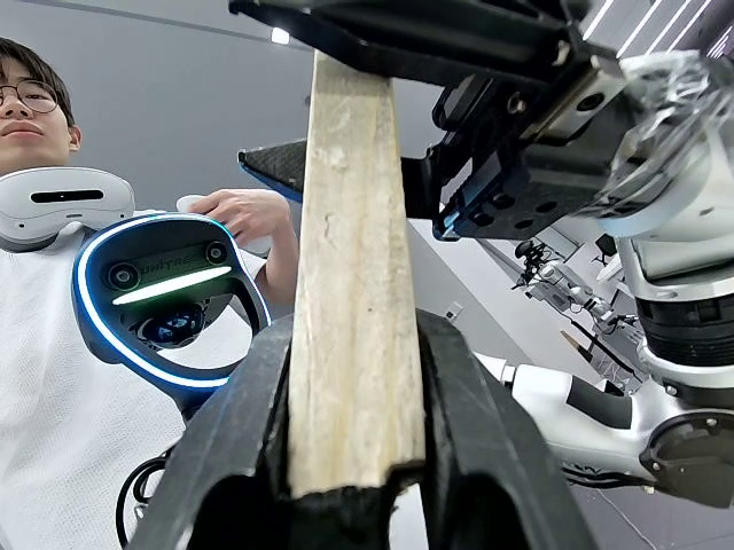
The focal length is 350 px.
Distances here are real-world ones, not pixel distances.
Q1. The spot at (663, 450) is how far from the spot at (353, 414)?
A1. 292 millimeters

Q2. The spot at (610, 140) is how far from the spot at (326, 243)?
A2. 147 millimeters

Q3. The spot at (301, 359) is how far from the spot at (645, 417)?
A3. 306 millimeters

